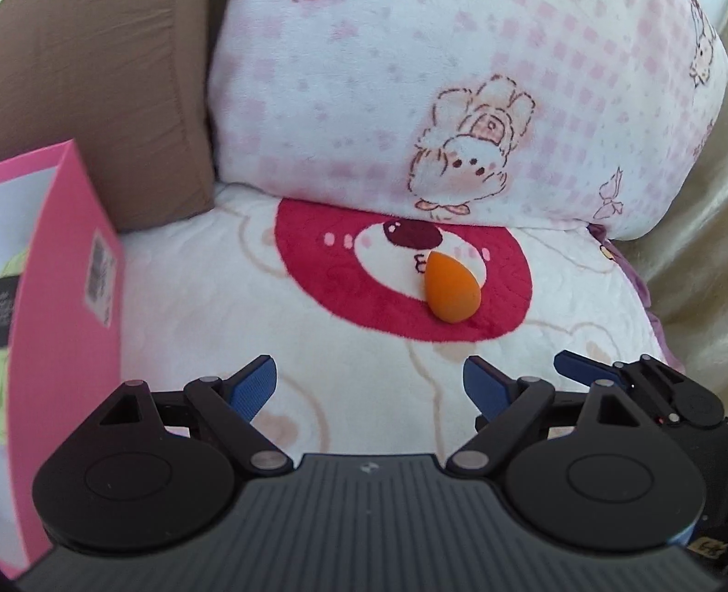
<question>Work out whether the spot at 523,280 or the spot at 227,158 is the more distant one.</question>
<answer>the spot at 523,280</answer>
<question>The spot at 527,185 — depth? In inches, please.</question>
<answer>11.1 inches</answer>
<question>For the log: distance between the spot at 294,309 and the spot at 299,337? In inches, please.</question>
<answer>0.8 inches</answer>
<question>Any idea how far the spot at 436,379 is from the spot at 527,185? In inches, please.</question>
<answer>7.8 inches</answer>
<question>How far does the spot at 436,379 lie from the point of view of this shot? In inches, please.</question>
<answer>8.8 inches</answer>
